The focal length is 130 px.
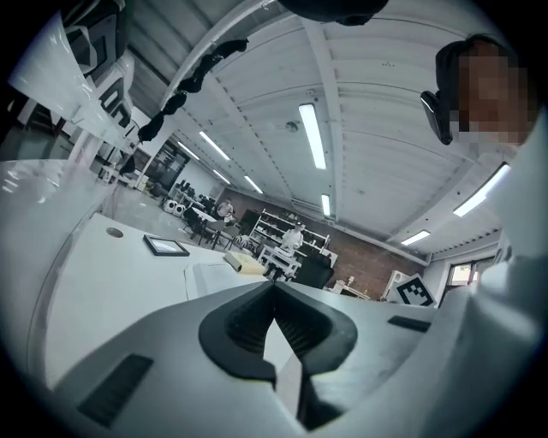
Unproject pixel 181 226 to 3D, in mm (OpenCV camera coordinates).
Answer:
(-2548, 200, 3185)

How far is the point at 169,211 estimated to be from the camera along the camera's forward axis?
11.429 ft

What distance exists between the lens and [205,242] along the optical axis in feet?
10.530

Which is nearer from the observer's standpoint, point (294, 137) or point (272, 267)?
point (294, 137)

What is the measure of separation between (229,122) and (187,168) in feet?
8.624

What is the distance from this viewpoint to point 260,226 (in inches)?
196.06

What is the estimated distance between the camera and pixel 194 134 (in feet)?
12.215

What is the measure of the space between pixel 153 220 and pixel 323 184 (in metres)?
4.331

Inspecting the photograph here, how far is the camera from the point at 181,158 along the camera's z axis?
404.0 centimetres

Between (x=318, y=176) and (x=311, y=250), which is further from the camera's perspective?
(x=311, y=250)

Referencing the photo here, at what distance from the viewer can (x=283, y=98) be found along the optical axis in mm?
1589

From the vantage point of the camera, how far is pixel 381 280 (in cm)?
344.6

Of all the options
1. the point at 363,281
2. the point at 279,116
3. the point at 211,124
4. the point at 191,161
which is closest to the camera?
the point at 279,116

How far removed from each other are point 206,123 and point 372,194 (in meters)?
4.741

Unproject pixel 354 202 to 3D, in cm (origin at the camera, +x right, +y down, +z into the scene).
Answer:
(228.2, -47.2, 327.8)

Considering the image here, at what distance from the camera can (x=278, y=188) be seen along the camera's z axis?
4966 millimetres

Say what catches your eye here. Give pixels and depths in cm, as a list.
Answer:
- black-framed tablet [164, 245]: 38.5 cm
- book [210, 276]: 41.7 cm

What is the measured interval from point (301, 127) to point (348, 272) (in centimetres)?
451.5
